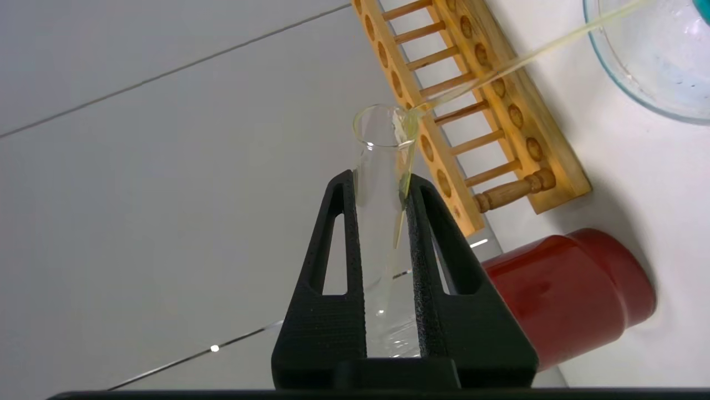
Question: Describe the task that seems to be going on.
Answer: Handling a test tube with a dropper or stick in it, in a lab-like setup

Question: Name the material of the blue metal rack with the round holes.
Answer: It's not blue metal; it looks like light brown wood.

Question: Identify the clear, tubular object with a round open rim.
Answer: A glass test tube

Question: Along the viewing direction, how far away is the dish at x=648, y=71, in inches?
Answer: 5.5 inches

